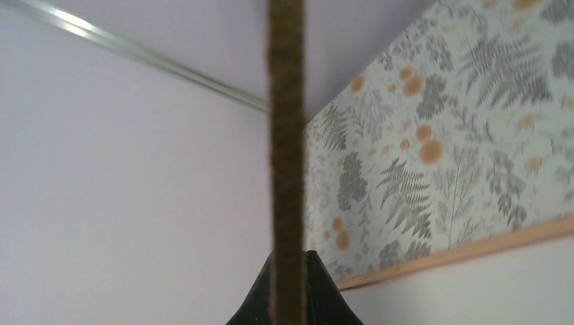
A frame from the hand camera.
Prompt: How far is the spot at (472,65) from me, looking through this camera?
1. 45 cm 2. 29 cm
Response: 1

Prompt: What's the distance between the spot at (197,167) and the spot at (3,219)?
1. 17 cm 2. 62 cm 3. 119 cm 4. 33 cm
Response: 4

Prompt: Tell me the distance between the camera and the spot at (239,114).
1. 82 cm 2. 141 cm 3. 47 cm 4. 27 cm
Response: 1

Prompt: What's the z-distance of the spot at (3,219) from the camera?
1. 44 cm 2. 23 cm
Response: 1

Prompt: For the log: distance between the spot at (119,68) and the spot at (472,65)?
1. 181 cm 2. 71 cm 3. 113 cm 4. 45 cm
Response: 2

Prompt: Estimate depth: the spot at (119,68).
1. 67 cm 2. 141 cm 3. 32 cm
Response: 1

Prompt: How far is the spot at (308,32) from me, looking through this camera?
1. 255 cm 2. 164 cm 3. 68 cm 4. 106 cm
Response: 3

Prompt: Less than 90 cm from the camera: is that where the spot at (380,244) is?
1. Yes 2. No
Response: 1

